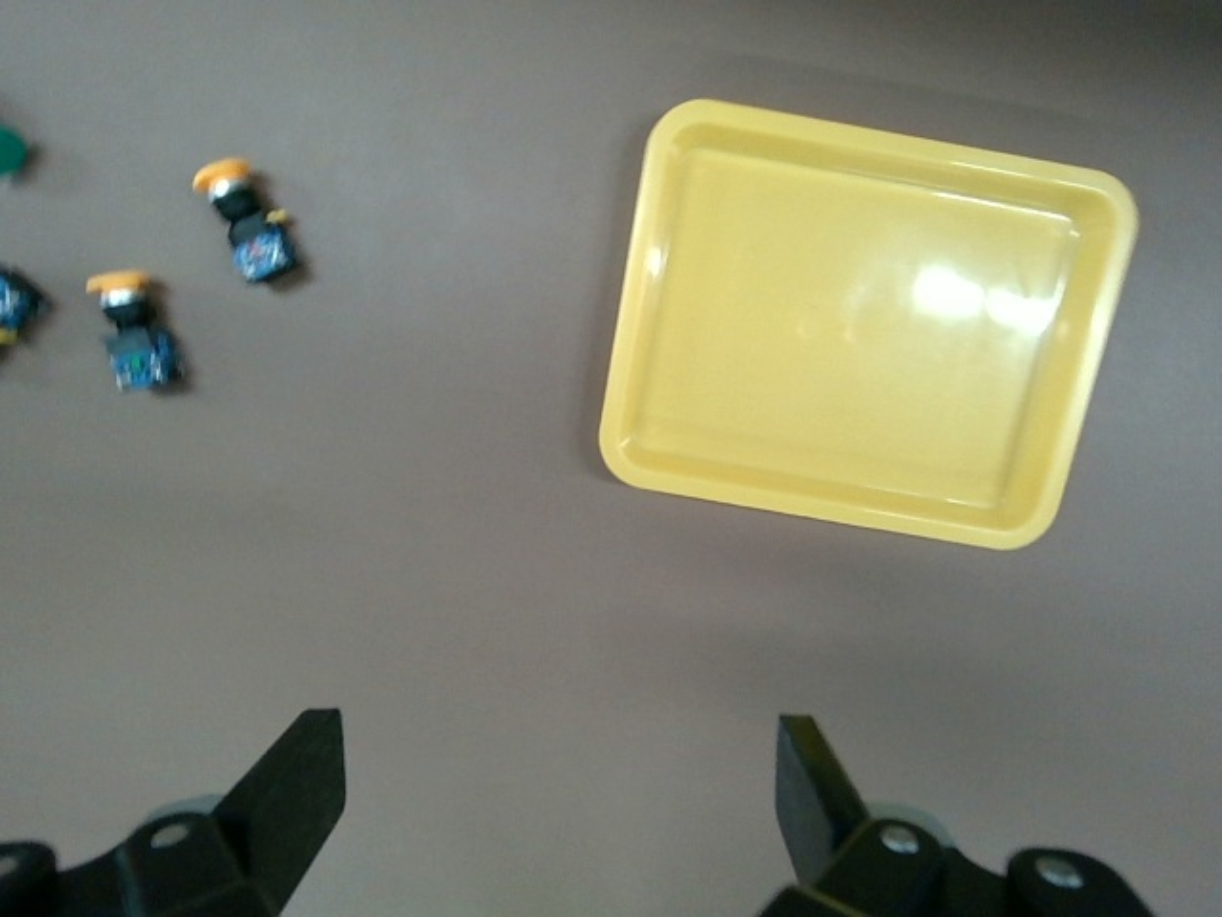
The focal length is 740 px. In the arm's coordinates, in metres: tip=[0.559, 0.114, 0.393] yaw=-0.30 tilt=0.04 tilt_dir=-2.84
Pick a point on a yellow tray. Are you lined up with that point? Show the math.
Yellow tray: pixel (867, 314)
Spot straight below the gripper: (612, 473)
Offset right in the picture ~ 0.185 m
Offset up in the picture ~ 0.110 m
Picture right, in the arm's axes = (cos(yaw), sin(yaw)) = (cos(-0.30), sin(-0.30)) = (0.955, -0.296)
Picture up, in the arm's axes = (-sin(yaw), cos(yaw)) = (0.296, 0.955)
Move = offset right * picture right + offset up * picture up = 0.185 * (0.955, -0.296) + 0.110 * (0.296, 0.955) = (0.209, 0.050) m
New position = tip + move = (0.559, 0.114) + (0.209, 0.050) = (0.768, 0.164) m
Length of the move = sqrt(0.209**2 + 0.050**2) = 0.215 m
Lined up (within 0.02 m)? 0.215 >= 0.02, so no
